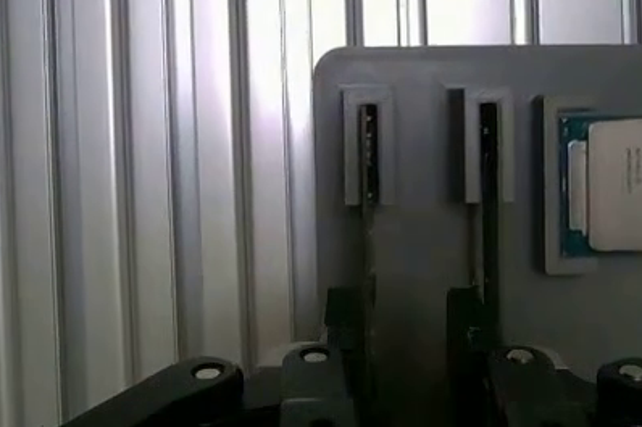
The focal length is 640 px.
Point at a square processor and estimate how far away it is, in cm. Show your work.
Position in the image: (637, 174)
Endpoints: (639, 117), (641, 252)
Apparent span = sqrt((641 - 639)^2 + (252 - 117)^2) = 135 px
True span: about 4.3 cm
Distance = focal length * true span / apparent span = 640 * 4.3 / 135 = 20.4 cm
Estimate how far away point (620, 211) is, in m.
0.201
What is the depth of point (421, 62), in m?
0.213
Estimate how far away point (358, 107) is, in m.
0.189
